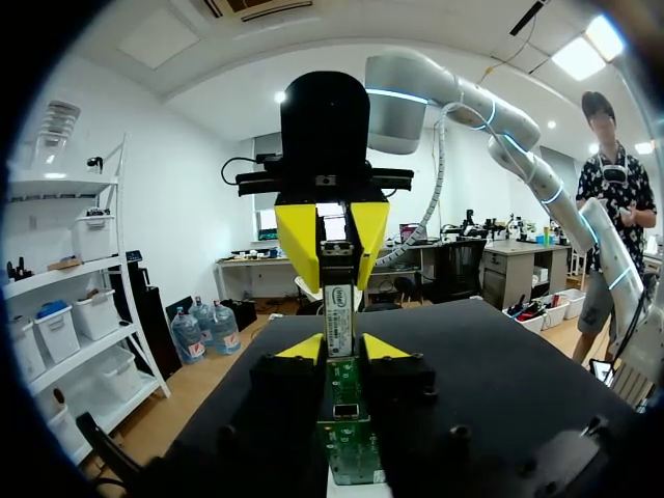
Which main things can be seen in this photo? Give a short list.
Gripper, robot arm, green circuit board, black table, shelves, water bottles, a person

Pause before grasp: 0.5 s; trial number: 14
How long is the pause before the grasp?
The pause before the grasp is 0.5 s.

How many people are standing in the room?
One person

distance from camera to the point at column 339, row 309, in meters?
roughly 0.09 metres

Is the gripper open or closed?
The gripper is closed on a slim silver part with a label.

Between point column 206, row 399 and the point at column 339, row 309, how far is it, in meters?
roughly 0.37 metres

